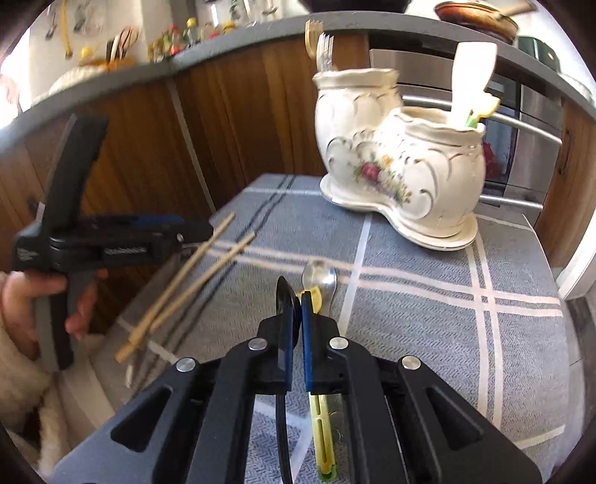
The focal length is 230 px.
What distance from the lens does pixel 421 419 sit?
41 mm

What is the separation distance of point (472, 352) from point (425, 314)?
49 mm

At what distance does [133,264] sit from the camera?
0.396 feet

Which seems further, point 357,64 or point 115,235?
point 357,64

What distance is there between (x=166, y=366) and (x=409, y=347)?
18.0cm

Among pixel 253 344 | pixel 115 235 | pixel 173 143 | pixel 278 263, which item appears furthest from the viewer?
pixel 173 143

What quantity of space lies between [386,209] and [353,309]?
0.10 metres

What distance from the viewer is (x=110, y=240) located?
10.6 centimetres

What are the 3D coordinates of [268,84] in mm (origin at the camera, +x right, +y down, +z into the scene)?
(-58, -345, 407)

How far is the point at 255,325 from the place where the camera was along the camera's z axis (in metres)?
0.16

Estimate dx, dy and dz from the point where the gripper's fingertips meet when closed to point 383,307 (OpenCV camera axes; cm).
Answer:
(6.6, 1.1, 3.0)

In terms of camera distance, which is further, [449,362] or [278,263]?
[278,263]

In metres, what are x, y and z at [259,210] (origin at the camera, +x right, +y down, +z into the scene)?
(-0.045, -0.043, 0.284)

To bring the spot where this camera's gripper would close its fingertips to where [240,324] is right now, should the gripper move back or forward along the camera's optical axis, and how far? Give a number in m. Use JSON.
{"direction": "forward", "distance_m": 0.037}

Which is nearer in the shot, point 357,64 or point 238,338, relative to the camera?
point 238,338

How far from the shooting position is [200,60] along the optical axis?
1.167 feet

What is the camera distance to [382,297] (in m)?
0.17

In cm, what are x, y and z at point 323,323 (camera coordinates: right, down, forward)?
(1.3, 3.5, 9.6)

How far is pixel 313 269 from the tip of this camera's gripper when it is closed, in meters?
0.06

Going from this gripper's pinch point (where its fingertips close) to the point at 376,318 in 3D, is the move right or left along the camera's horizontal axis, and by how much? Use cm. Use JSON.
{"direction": "right", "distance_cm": 5.8}

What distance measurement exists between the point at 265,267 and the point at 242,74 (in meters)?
0.45

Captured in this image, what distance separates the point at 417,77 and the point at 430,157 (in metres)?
0.37

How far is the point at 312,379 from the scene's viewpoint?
0.216 feet

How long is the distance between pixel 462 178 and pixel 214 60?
0.54 metres

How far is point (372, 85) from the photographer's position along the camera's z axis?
0.15 meters

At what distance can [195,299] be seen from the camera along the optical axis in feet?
0.62

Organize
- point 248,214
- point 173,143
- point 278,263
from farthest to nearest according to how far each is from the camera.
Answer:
point 173,143 → point 248,214 → point 278,263
